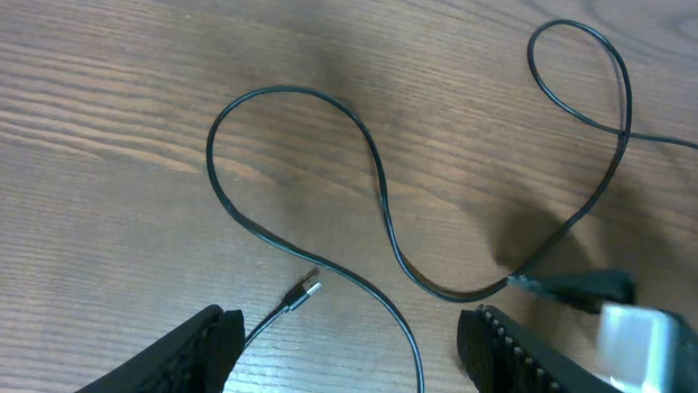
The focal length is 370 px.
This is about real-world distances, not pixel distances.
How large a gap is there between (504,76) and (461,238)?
169 mm

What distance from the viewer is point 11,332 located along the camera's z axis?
255 mm

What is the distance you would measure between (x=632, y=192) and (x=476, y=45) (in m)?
0.214

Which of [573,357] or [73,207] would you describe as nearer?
[73,207]

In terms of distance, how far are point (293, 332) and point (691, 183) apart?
427 mm

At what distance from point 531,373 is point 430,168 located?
268 mm

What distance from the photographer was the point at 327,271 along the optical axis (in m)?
0.297

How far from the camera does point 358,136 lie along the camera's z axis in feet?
1.056

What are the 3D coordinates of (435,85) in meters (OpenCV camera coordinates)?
(0.082, -0.104, 0.343)

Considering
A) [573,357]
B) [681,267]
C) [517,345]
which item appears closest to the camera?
[517,345]

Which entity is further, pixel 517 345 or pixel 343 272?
pixel 343 272

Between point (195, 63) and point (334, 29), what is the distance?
12.7 cm

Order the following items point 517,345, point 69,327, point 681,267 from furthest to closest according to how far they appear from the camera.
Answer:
1. point 681,267
2. point 69,327
3. point 517,345

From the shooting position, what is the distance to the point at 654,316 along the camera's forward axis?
0.544ft

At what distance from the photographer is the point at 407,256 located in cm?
31.0

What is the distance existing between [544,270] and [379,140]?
0.626 ft

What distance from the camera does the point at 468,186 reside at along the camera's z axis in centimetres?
33.0

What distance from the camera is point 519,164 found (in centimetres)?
34.3

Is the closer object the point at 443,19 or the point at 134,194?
the point at 134,194

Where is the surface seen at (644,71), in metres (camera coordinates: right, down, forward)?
(0.321, -0.136, 0.388)

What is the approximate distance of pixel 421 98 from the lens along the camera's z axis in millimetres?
338

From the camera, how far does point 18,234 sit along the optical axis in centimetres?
26.6

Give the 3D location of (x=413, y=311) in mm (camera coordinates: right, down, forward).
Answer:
(54, 96, 302)
